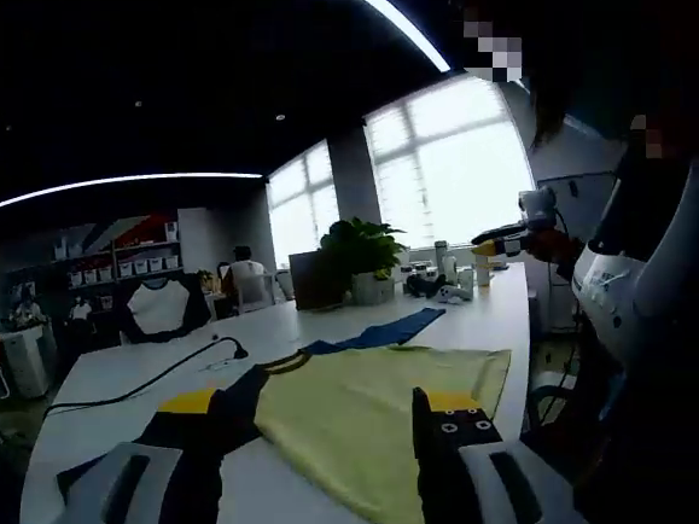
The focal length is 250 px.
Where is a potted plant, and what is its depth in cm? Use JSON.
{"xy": [359, 248], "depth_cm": 105.0}
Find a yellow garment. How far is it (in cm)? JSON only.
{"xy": [335, 414], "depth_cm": 31.0}
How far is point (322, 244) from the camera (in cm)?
115.0
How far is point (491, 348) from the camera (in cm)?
39.5
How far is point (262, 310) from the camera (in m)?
1.27
